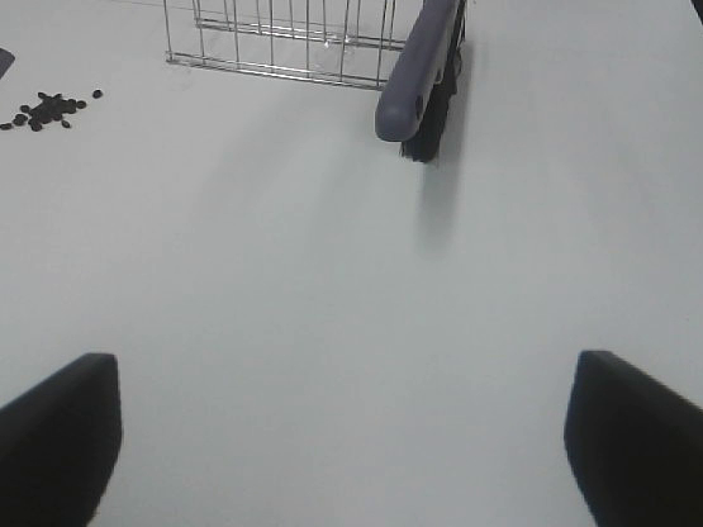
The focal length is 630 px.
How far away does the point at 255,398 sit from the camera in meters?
0.400

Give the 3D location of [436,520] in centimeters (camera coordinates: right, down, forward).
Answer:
(4.6, 14.0, 35.7)

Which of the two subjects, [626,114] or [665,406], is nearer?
[665,406]

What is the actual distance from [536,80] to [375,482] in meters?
0.462

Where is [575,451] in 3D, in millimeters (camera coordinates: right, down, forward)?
(42, 35, 121)

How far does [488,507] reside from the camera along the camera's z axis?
1.190 feet

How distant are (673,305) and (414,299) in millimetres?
185

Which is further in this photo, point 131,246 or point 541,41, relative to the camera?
point 541,41

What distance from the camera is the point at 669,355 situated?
0.434 meters

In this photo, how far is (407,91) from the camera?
40.2 centimetres

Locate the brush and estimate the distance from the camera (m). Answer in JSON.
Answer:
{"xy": [424, 57], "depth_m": 0.452}

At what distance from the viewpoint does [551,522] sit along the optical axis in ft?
1.178

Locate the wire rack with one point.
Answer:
[293,25]

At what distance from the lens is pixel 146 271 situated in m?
0.463

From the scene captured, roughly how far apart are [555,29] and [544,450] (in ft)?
1.730

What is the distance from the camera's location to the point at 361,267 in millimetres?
475

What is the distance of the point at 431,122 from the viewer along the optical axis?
54.5 cm

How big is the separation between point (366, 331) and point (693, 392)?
21.2 centimetres

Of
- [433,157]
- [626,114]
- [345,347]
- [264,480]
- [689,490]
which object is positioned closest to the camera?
[689,490]
